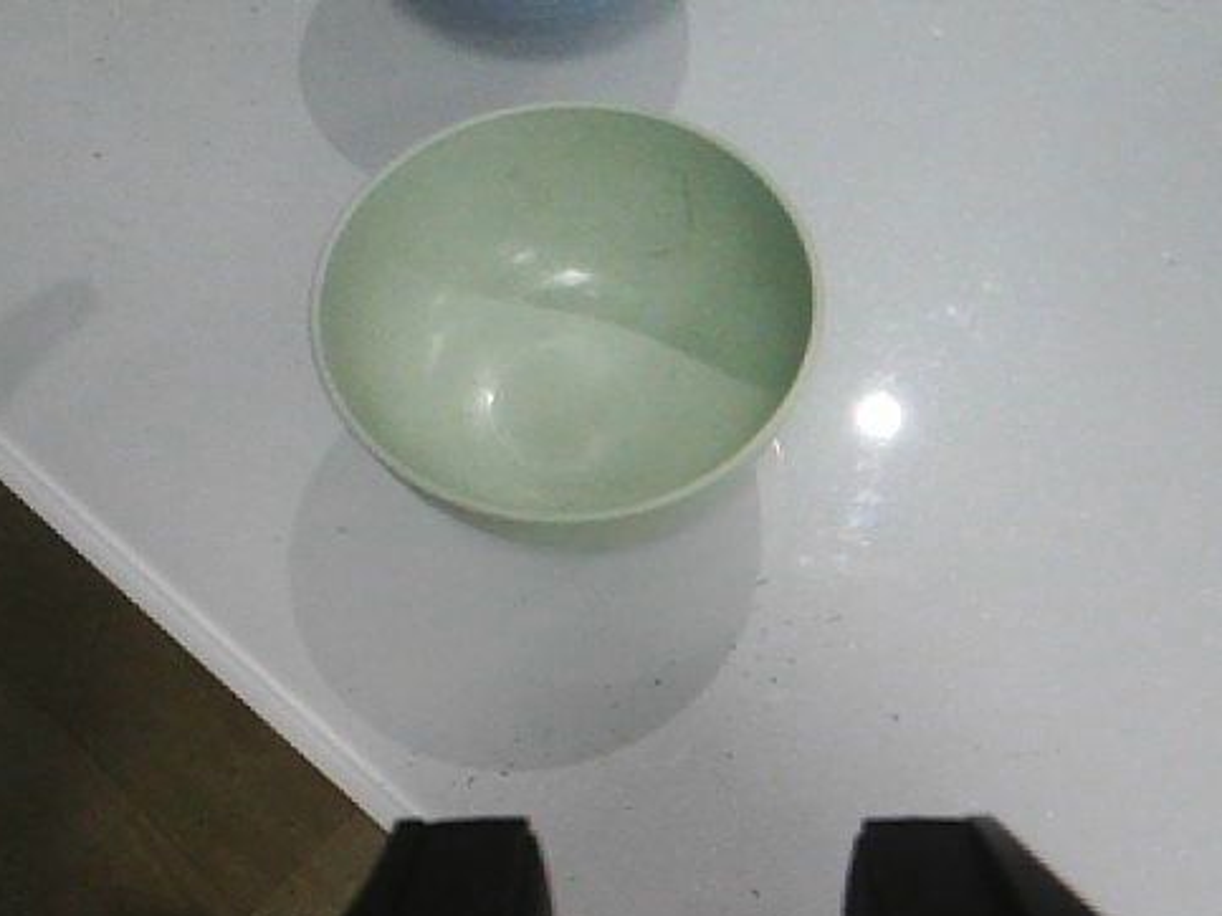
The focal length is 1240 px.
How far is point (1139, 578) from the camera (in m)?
0.365
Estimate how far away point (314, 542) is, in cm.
36.5
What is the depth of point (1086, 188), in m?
0.426
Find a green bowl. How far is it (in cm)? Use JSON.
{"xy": [565, 292], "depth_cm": 37.9}
